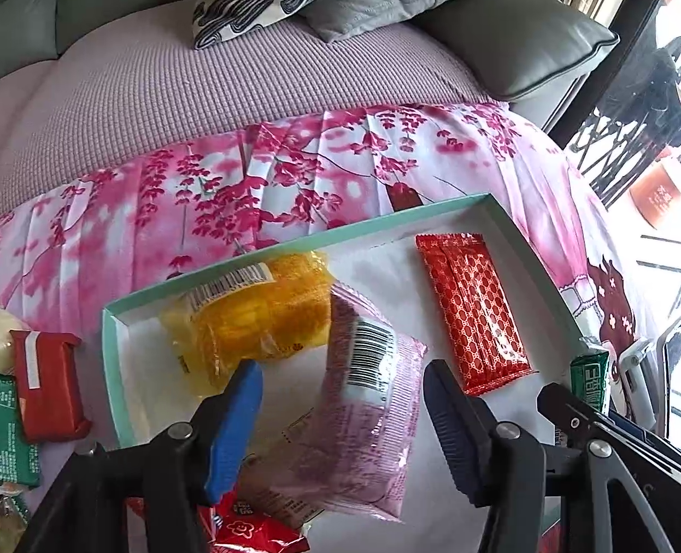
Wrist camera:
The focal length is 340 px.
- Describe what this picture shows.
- A two-fingered gripper reaches over a shallow box of wrapped snack packets, which sits on a floral cloth in front of a sofa.
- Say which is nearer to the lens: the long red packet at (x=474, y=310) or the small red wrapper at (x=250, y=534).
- The small red wrapper.
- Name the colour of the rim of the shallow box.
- Pale green
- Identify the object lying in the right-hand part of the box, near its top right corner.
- It is a shiny red packet with a honeycomb-like pattern.
